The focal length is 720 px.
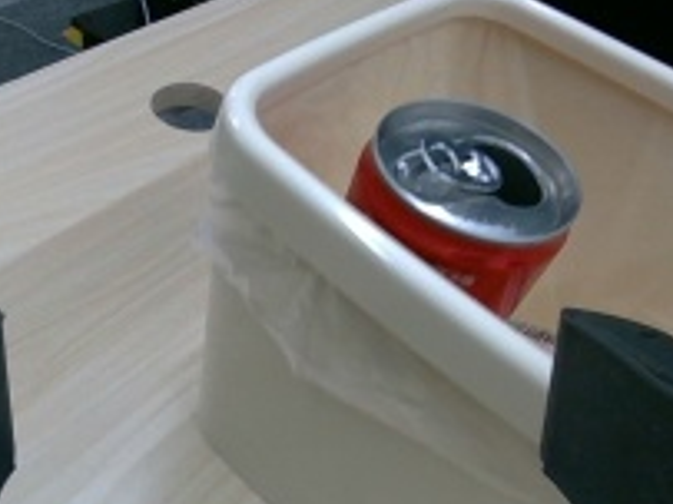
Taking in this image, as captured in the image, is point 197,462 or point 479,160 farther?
point 197,462

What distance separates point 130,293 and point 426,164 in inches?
7.40

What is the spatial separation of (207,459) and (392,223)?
15.0 centimetres

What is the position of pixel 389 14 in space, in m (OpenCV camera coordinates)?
(0.016, -0.077, 0.247)

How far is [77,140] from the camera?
393 millimetres

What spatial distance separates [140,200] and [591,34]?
22.0 cm

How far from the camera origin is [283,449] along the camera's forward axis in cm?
24.4

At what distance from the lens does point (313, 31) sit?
531 millimetres

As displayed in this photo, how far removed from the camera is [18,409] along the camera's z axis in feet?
0.895

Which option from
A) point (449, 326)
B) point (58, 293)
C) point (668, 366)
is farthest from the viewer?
point (58, 293)

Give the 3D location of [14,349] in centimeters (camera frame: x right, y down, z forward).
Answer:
(-13.8, 4.2, 29.1)

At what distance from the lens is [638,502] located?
0.085m

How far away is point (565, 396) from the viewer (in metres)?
0.098

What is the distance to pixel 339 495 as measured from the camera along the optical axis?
0.234 metres

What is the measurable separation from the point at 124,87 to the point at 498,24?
0.243 metres

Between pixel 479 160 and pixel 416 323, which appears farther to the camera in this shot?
pixel 479 160

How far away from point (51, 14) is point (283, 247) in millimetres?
1682

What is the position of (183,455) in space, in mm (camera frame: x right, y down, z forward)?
(-61, 82, 279)

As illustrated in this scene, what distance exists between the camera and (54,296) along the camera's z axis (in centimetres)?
31.6

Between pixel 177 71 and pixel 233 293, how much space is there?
284 mm

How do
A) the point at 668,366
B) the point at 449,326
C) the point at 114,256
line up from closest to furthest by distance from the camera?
the point at 668,366 < the point at 449,326 < the point at 114,256

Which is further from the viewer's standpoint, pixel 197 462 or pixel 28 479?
pixel 197 462

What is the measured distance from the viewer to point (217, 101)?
45.9 centimetres
